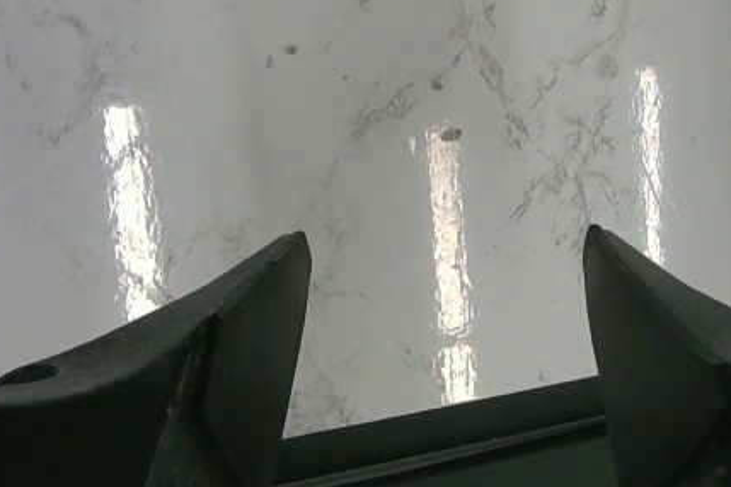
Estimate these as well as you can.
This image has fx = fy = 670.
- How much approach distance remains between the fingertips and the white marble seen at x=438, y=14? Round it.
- 18 centimeters.
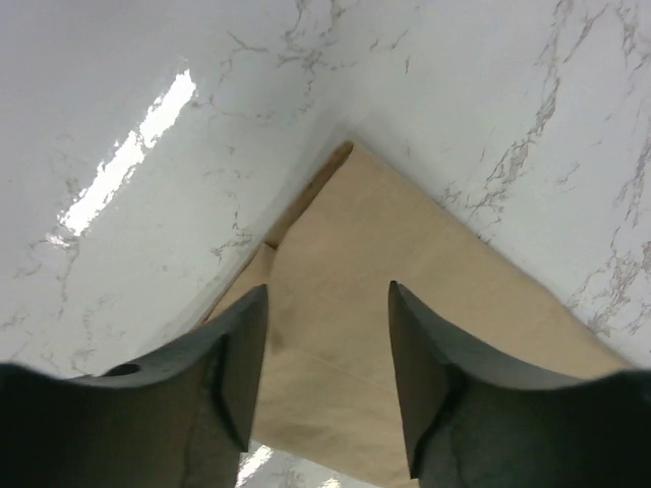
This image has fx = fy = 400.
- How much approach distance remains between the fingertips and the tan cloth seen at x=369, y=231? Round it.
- 8 centimeters.
